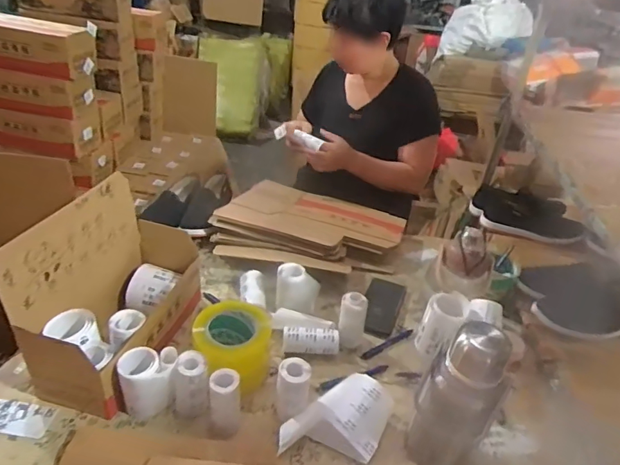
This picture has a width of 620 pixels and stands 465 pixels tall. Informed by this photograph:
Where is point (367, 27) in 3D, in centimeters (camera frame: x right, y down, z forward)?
(15.7, -56.3, 127.0)

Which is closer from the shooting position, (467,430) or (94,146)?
(467,430)

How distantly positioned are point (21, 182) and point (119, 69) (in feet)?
1.988

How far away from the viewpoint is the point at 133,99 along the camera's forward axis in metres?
1.621

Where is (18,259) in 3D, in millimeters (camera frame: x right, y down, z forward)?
(-404, 38, 632)

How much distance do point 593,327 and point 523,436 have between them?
16.99 inches

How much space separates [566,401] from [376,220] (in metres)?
0.608

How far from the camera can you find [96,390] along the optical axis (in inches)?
27.33

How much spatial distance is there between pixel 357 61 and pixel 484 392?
3.387ft

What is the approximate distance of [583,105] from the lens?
2415mm

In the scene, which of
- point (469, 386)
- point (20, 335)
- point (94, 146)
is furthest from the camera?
point (94, 146)

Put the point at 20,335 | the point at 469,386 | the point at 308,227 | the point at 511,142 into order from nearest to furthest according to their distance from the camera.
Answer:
1. the point at 469,386
2. the point at 20,335
3. the point at 308,227
4. the point at 511,142

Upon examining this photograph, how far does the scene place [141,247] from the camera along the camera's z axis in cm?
90.8

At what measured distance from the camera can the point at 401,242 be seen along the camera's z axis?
3.903 feet

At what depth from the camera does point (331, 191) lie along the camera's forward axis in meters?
1.647

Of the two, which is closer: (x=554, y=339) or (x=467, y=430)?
(x=467, y=430)

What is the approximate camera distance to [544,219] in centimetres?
130.6

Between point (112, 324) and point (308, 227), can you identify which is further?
point (308, 227)

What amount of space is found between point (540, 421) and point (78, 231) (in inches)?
32.68

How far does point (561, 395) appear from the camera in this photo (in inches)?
32.98

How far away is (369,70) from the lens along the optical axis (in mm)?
1399

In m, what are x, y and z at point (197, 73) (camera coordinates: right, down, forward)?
(-0.456, -0.645, 1.861)

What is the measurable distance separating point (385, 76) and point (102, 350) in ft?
3.760
